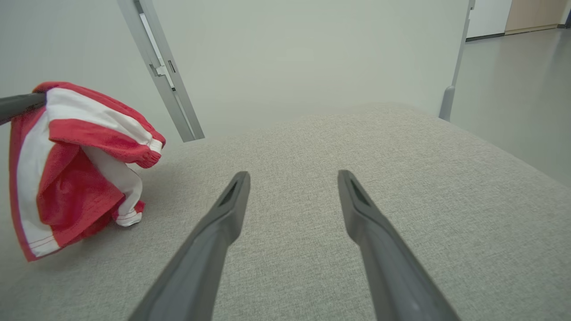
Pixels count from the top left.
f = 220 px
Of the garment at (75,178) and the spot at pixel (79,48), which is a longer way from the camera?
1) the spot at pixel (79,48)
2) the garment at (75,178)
1

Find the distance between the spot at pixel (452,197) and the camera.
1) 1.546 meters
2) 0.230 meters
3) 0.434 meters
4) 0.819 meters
2

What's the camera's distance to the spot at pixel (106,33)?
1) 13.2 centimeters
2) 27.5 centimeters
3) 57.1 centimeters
3

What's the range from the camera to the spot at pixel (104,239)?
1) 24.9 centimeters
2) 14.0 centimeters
1

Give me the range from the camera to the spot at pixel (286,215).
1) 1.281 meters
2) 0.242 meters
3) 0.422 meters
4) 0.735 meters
2

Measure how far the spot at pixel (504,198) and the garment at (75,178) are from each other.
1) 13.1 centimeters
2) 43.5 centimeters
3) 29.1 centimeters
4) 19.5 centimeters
2

